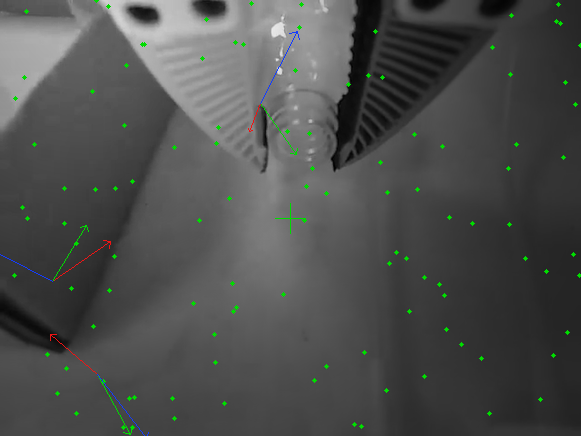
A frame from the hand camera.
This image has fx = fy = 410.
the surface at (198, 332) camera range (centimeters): 10.7
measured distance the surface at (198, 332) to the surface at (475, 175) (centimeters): 9.6
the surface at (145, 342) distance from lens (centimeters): 10.7
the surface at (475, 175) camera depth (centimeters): 13.0
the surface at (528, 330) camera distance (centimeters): 10.3
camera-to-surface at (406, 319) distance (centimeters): 10.6
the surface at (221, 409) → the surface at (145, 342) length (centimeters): 2.7
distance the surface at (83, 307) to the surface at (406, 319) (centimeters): 8.6
